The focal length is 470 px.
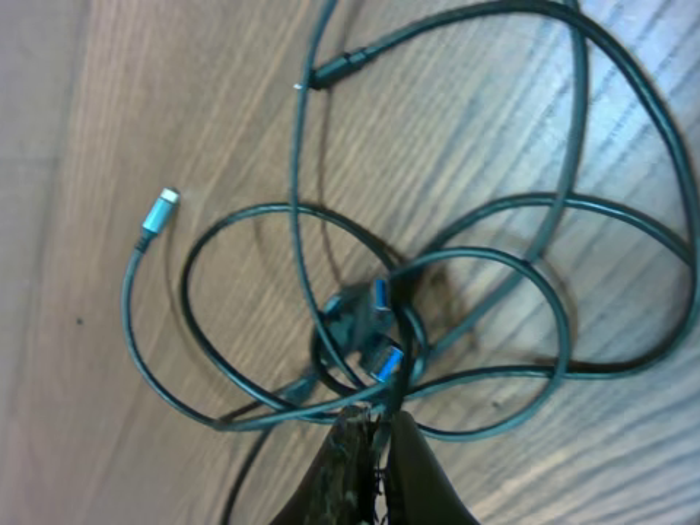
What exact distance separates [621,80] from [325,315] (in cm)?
15.3

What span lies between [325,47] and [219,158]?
9.3 centimetres

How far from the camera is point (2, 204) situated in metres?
0.386

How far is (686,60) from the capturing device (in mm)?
137

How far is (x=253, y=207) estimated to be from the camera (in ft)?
0.855

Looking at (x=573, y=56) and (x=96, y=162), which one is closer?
(x=573, y=56)

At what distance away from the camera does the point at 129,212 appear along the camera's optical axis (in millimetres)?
338

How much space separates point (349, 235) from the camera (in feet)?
0.751

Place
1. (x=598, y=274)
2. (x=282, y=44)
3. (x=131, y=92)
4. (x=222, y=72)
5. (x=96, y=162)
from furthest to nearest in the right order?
(x=96, y=162), (x=131, y=92), (x=222, y=72), (x=282, y=44), (x=598, y=274)

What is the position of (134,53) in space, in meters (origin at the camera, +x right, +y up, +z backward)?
(-0.130, 0.127, -0.295)

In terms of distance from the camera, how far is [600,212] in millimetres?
159

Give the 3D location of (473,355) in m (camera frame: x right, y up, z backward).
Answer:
(0.054, -0.040, -0.203)

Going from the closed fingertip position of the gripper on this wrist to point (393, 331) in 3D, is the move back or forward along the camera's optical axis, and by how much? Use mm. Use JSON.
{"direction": "forward", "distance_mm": 105}

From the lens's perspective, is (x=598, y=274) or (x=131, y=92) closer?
(x=598, y=274)

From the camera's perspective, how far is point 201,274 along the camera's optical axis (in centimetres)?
30.5

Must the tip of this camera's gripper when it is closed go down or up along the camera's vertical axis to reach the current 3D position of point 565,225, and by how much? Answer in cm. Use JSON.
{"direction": "up", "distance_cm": 4.8}

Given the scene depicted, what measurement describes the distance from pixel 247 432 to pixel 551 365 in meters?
0.208

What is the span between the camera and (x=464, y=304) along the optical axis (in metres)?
0.201

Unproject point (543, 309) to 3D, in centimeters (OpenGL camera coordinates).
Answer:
(7.6, -1.9, -18.1)

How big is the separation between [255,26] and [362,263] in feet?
0.419

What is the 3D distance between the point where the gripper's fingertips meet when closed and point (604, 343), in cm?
11.5

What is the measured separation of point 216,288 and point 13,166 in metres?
0.201

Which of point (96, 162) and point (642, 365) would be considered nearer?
point (642, 365)

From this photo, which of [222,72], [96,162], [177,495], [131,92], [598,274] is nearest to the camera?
[598,274]

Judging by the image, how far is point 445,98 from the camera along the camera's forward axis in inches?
7.32

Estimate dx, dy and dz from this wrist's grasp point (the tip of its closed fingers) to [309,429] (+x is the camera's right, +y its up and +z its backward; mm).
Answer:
(-30, -63, -183)

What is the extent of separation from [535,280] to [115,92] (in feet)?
0.944
